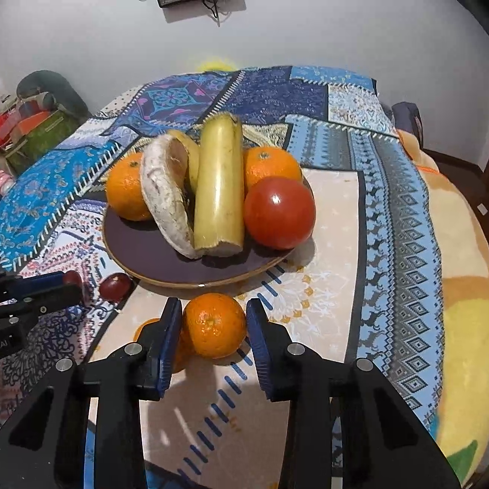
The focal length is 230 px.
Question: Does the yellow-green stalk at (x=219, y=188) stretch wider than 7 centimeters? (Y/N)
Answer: N

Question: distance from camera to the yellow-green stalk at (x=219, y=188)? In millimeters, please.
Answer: The yellow-green stalk at (x=219, y=188) sits about 152 millimeters away.

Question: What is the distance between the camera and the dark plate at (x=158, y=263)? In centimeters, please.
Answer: I'd say 17.3 centimeters.

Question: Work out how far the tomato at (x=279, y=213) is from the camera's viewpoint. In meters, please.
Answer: That's 0.134 meters.

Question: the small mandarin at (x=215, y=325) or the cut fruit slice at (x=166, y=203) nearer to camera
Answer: That would be the small mandarin.

